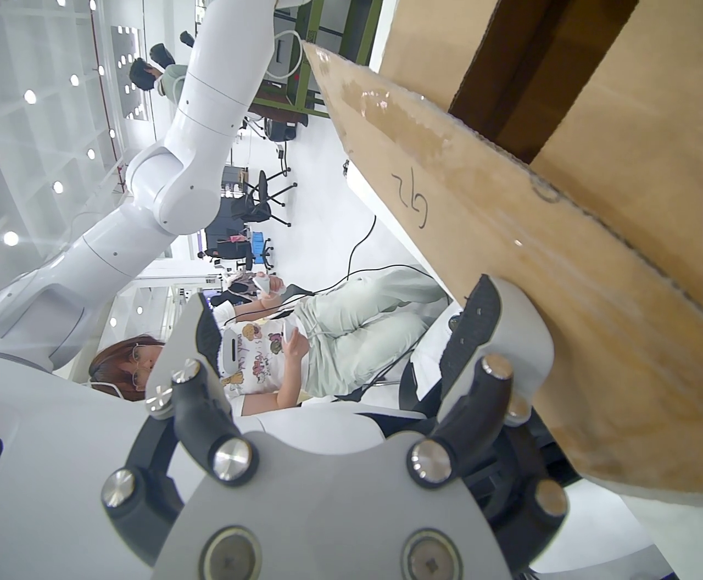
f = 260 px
### Quick one: the surface at column 380, row 319 or the surface at column 420, row 45, which is farther out from the camera?
surface at column 380, row 319

### The surface at column 283, row 34: how much farther than the surface at column 268, row 498, in millimeters? Digits only.
1505

### Please estimate how far the surface at column 613, row 334 lies from the surface at column 509, row 300. Report lengths in millimeters. Digits only.
29

### The surface at column 523, row 472 vs the surface at column 509, row 300: is the first one farther from the camera?
no

